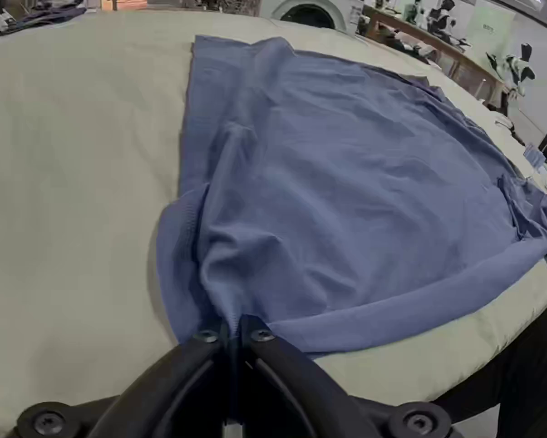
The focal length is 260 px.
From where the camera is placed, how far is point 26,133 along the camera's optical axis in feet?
0.495

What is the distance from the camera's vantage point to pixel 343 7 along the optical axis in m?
1.104

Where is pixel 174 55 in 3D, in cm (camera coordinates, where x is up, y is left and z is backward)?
(24.1, 13.7, -31.0)

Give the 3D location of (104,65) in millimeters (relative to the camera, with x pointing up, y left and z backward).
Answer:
(212, 224, -258)

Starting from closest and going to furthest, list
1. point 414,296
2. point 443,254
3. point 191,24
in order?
point 414,296 → point 443,254 → point 191,24

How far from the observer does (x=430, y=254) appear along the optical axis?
0.654 ft

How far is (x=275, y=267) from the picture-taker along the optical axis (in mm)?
157

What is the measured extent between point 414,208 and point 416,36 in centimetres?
174.1

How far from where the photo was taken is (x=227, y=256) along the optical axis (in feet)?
0.473

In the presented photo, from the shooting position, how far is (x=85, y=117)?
0.596ft

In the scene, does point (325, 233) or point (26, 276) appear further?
point (325, 233)

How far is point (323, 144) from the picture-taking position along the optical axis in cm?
23.0

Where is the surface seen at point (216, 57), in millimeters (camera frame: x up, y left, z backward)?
(228, 73, -311)

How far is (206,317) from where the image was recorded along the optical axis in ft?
0.411

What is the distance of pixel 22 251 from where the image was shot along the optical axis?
0.100 meters

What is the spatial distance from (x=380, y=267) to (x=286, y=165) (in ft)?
0.348

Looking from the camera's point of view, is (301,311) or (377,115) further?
(377,115)

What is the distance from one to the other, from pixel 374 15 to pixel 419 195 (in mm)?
1559

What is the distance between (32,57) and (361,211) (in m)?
0.567

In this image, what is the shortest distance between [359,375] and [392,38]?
591.2 centimetres

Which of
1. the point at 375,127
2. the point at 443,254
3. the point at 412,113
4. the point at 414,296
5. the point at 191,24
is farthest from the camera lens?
the point at 191,24

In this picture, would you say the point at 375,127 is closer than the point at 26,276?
No

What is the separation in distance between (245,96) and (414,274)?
8.87 inches
